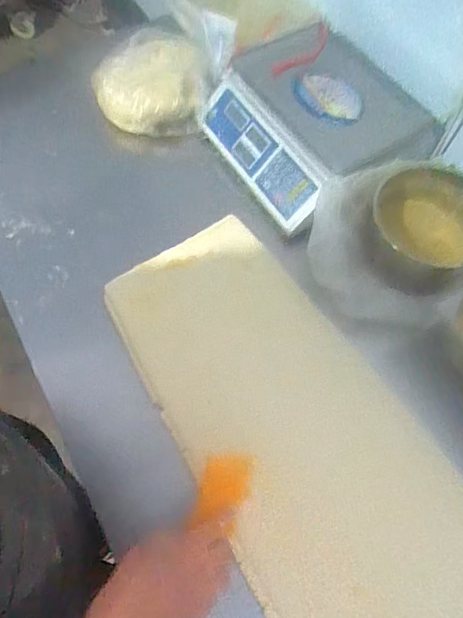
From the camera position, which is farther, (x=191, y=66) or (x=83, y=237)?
(x=191, y=66)

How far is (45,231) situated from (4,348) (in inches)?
38.88

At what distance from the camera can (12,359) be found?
5.151ft

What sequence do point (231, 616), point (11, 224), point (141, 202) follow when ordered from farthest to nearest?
point (141, 202) → point (11, 224) → point (231, 616)

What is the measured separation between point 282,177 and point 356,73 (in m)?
0.273

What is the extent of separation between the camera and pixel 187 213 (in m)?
0.858

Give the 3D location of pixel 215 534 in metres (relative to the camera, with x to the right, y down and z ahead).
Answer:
(-0.019, 0.258, 0.483)

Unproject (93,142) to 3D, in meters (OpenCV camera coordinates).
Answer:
(-0.292, -0.353, 0.931)

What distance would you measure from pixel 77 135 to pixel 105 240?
29.2 centimetres

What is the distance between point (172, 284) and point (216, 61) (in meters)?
0.475

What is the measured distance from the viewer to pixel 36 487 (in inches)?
19.08

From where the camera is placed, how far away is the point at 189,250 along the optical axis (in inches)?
30.08

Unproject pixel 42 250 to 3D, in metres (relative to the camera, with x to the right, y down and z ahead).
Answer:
(-0.339, -0.105, 0.782)

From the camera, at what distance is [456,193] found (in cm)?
72.3

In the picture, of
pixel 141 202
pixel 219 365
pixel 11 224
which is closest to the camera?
pixel 219 365

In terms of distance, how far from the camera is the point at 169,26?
1.052 m

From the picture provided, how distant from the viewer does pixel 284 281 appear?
0.717m

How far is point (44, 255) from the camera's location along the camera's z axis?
2.553 feet

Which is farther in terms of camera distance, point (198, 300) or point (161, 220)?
point (161, 220)

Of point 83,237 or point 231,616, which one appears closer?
point 231,616

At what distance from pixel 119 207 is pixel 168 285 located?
0.248 meters

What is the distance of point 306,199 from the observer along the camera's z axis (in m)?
0.752

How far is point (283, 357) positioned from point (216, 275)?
17.7cm
